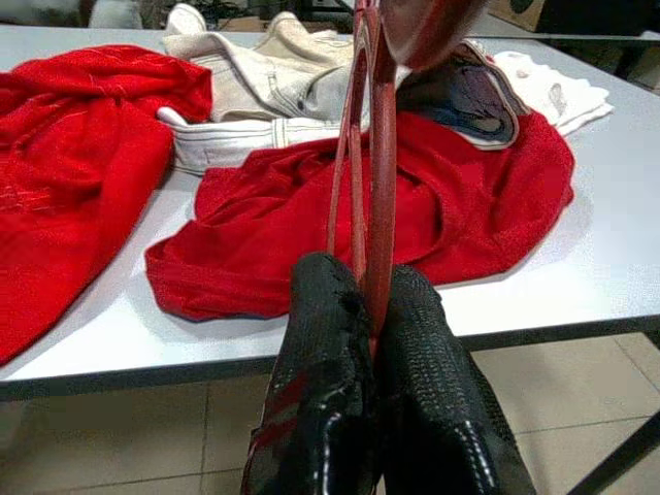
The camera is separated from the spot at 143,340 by 0.214 m.
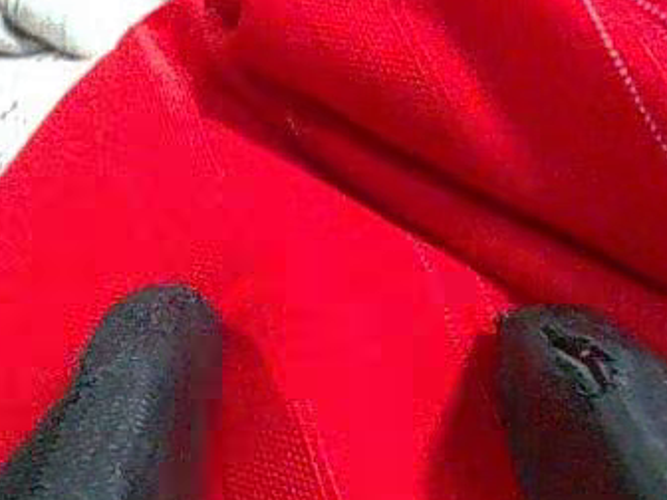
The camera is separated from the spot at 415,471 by 0.094 m.
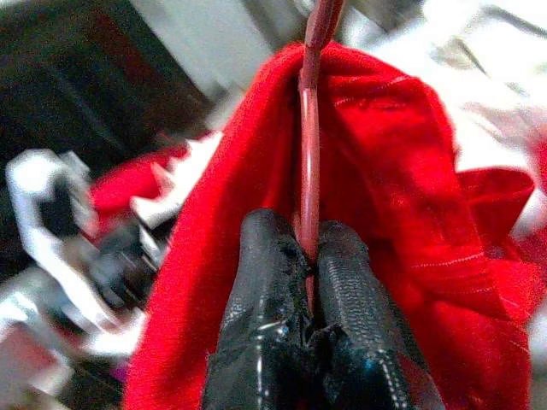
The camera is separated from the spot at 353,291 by 0.063 m.
